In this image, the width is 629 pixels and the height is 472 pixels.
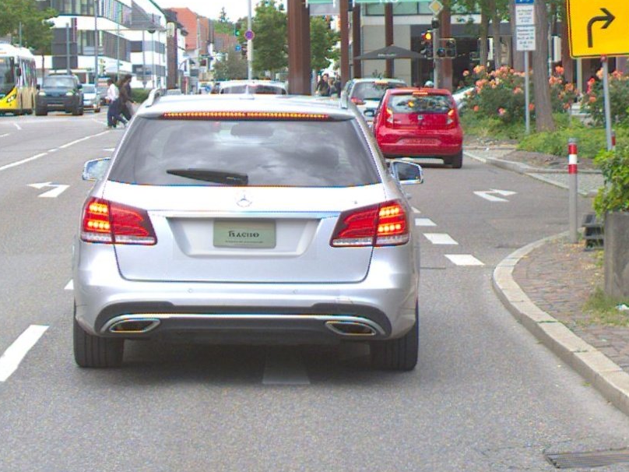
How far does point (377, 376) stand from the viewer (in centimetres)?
1395

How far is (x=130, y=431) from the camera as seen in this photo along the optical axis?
38.8 feet

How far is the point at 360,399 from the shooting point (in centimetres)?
1304

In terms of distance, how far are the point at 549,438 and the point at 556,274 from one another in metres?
9.31

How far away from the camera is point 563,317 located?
55.7ft

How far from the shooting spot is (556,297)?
18.4 m

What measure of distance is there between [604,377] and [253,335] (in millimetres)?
2041

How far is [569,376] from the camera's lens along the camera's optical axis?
14176mm

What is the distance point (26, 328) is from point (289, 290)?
3897 millimetres

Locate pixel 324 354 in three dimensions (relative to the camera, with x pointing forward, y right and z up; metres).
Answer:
(13.07, 0.05, -0.57)

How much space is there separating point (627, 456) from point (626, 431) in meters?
0.67

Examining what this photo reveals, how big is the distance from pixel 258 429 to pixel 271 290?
118 centimetres

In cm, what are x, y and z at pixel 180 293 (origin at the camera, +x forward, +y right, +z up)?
(1298, -65, -27)

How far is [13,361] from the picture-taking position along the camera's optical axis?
47.7ft

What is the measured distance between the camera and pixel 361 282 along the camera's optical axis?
13.1m

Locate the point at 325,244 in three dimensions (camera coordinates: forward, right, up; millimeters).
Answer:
(13070, 54, -43)

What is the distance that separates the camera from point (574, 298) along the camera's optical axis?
18.4 meters

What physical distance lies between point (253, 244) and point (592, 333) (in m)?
3.41
